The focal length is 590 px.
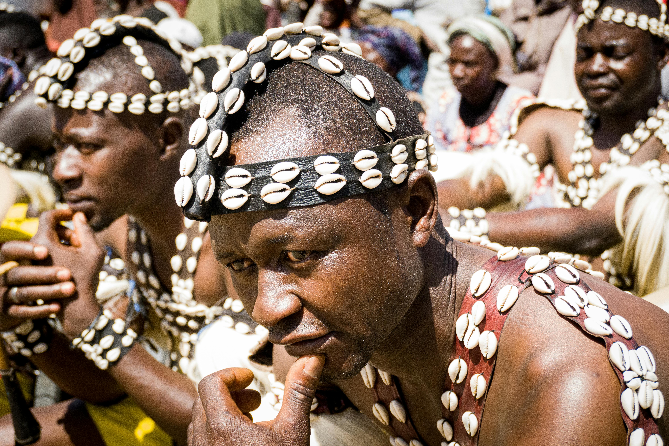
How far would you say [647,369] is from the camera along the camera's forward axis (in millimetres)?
1365

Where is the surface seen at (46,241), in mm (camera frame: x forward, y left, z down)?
(2650, 1302, 86)

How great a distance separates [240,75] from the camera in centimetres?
153

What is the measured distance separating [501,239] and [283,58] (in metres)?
1.61

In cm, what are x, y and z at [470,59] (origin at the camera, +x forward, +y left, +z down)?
(592, -137, -165)

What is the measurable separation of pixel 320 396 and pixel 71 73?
1.96 meters

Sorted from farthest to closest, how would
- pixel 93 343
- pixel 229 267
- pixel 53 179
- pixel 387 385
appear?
pixel 53 179, pixel 93 343, pixel 387 385, pixel 229 267

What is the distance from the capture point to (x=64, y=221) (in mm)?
3156

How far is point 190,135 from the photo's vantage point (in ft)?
4.97

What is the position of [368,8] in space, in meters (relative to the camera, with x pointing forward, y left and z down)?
(7.60, -0.44, -2.79)

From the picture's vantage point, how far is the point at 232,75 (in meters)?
1.54

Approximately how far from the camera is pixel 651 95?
370 cm

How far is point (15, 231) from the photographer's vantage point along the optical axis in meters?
3.36

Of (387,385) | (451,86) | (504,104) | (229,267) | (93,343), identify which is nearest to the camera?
(229,267)

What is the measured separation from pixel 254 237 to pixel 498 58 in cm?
533

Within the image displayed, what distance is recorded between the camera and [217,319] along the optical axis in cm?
282

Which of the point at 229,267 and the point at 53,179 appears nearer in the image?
the point at 229,267

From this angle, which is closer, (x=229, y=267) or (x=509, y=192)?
(x=229, y=267)

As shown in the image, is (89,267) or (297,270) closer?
(297,270)

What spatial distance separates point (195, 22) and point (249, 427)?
7359 mm

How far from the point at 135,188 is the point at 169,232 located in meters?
0.31

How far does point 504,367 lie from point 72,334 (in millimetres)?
1950

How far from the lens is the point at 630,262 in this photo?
2.90 m
